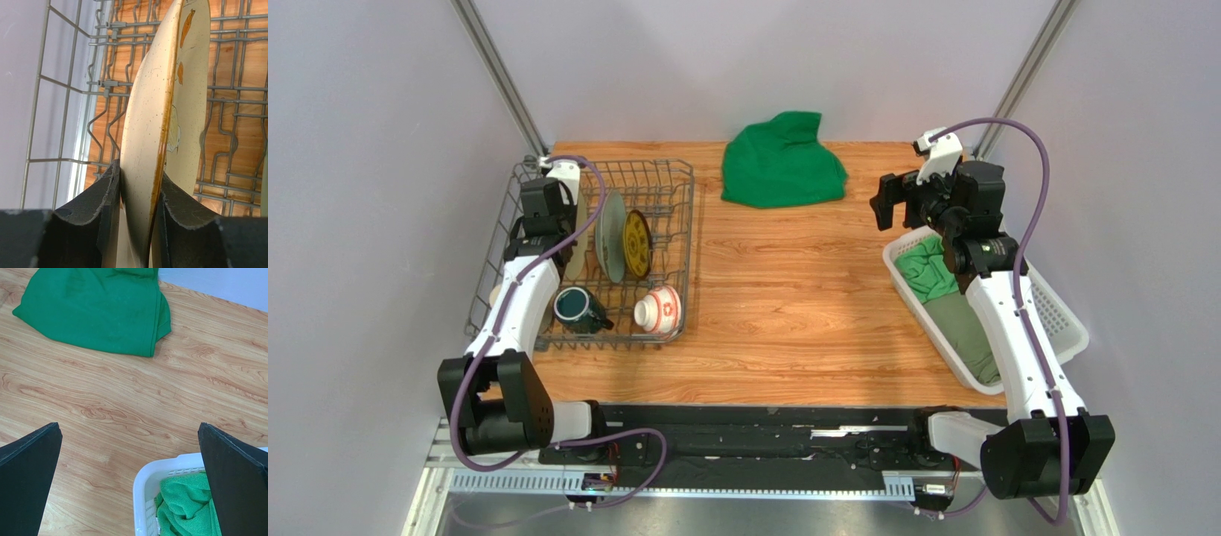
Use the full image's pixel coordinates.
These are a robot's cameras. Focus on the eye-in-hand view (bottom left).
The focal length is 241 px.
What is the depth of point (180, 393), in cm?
45.1
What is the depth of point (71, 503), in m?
0.385
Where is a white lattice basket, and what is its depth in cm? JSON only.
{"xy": [175, 463], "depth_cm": 30.7}
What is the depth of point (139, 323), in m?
0.470
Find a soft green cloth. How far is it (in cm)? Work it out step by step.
Position in the image: (97, 307)
Opposite edges: (12, 312), (169, 312)
Size in pixels = 169 - 12 = 157 px
True size ≈ 32.1 cm
Depth = focal length × true size / size in pixels = 241 × 32.1 / 157 = 49.3 cm
